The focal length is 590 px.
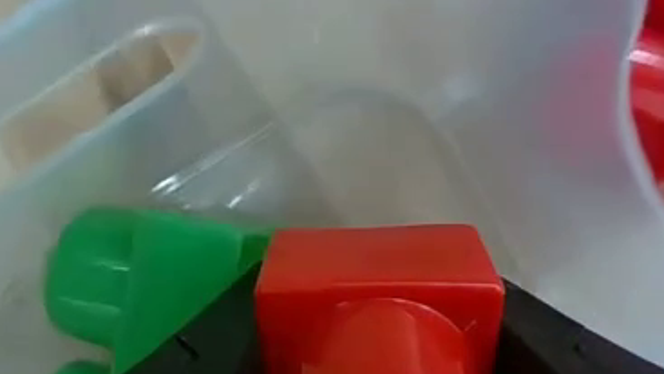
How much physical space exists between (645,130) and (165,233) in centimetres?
9.0

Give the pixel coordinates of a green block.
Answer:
(111, 289)

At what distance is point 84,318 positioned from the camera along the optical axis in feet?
0.385

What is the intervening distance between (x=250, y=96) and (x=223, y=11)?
2.0cm

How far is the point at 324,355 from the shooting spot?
73mm

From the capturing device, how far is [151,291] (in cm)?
10.8

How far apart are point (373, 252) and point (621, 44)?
85 mm

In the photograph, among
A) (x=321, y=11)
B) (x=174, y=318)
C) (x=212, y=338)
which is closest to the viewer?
(x=212, y=338)

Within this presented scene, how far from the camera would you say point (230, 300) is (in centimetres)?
8.5

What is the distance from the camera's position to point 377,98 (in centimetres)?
13.3

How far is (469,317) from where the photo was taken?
7.8cm

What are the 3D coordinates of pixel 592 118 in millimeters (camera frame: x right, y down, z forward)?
(58, -15, 133)

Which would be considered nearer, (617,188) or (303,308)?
(303,308)

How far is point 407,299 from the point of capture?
79 mm

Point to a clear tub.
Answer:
(281, 69)

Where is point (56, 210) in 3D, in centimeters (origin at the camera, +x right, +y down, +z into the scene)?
(-6.3, 0.5, 13.4)

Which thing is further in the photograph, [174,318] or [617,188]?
[617,188]

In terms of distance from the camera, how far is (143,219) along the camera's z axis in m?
0.112

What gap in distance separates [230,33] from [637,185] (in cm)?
9.8

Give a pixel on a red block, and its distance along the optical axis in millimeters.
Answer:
(377, 358), 69 millimeters
